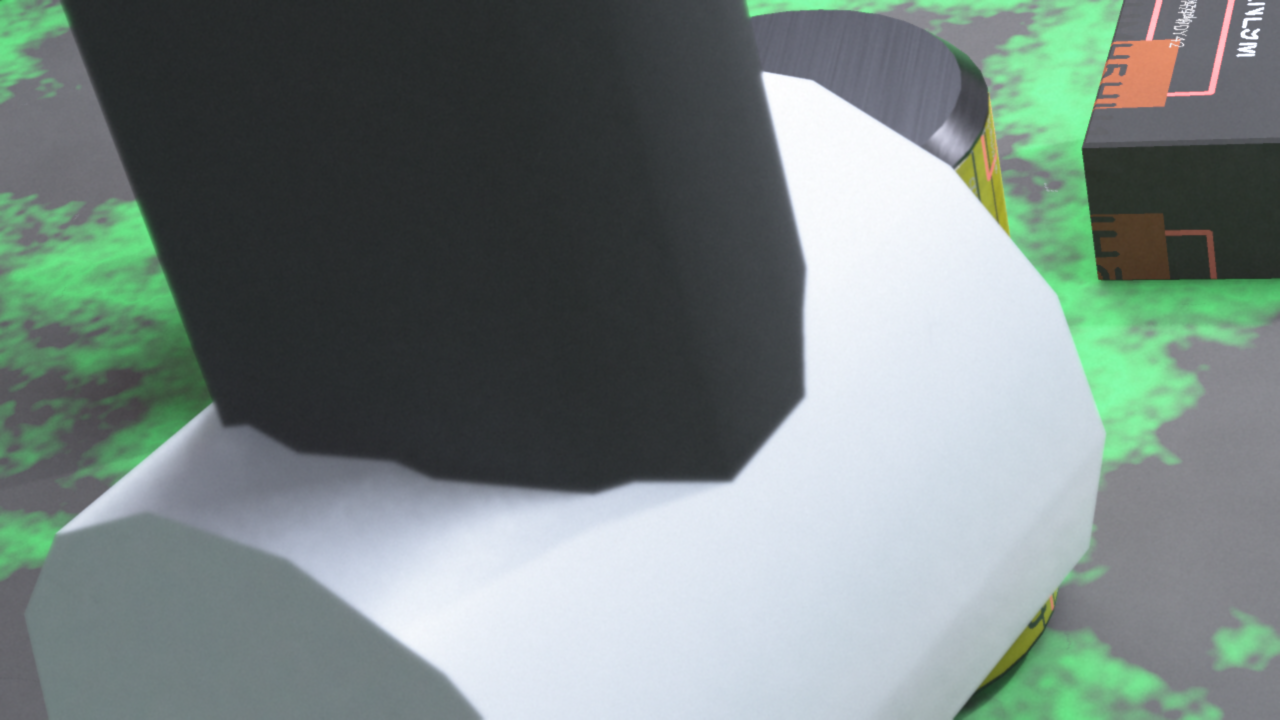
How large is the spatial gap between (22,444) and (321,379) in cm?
37.8

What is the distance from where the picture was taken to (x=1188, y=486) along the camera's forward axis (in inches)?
20.41

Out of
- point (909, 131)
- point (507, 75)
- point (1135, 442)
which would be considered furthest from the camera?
point (1135, 442)

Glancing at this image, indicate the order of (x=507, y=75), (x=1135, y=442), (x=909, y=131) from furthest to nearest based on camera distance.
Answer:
(x=1135, y=442)
(x=909, y=131)
(x=507, y=75)

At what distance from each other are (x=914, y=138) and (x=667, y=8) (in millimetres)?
188

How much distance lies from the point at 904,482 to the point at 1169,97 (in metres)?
0.313

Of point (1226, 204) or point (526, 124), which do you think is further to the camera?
point (1226, 204)

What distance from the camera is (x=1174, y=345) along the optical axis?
1.828 ft

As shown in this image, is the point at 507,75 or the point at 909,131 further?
the point at 909,131

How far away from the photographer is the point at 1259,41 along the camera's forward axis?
0.583 m

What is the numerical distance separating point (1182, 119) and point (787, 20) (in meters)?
0.127

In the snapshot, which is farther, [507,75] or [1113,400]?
[1113,400]

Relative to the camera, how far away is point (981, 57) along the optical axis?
0.673 metres

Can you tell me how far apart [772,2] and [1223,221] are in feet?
0.627

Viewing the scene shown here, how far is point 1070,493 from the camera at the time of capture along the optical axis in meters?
0.302

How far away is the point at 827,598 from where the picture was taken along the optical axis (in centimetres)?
26.9

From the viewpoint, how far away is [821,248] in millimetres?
284

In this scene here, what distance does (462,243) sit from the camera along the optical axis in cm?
24.2

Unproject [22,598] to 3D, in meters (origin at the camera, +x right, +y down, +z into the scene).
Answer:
(-0.129, 0.050, 0.565)

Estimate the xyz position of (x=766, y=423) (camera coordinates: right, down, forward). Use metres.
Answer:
(0.013, 0.006, 0.269)

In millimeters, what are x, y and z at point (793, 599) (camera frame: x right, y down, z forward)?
(15, 23, 265)

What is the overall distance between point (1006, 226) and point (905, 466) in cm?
18.1

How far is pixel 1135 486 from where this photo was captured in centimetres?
52.2
